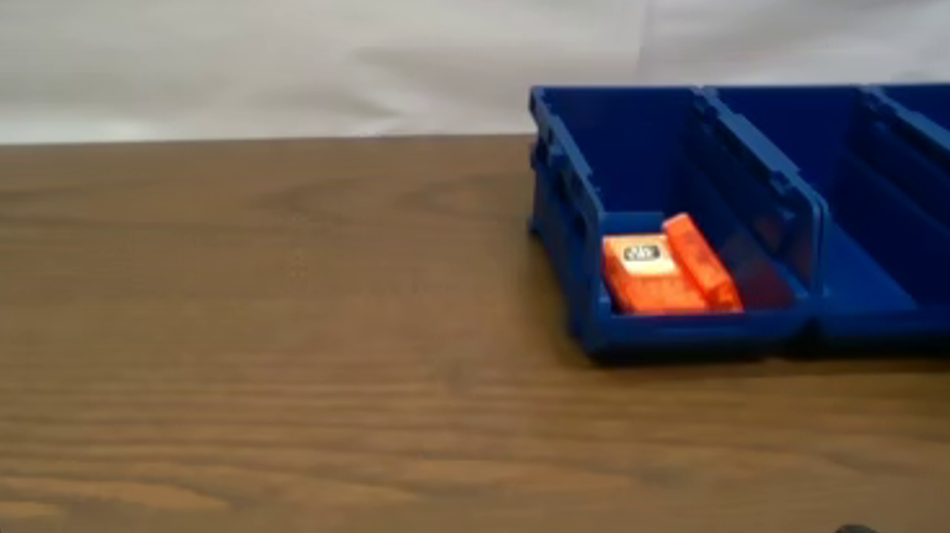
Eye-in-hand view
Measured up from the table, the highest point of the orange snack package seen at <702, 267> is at 1.7 inches.
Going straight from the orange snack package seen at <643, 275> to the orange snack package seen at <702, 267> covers 1.1 inches.
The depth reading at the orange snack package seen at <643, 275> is 15.6 inches.
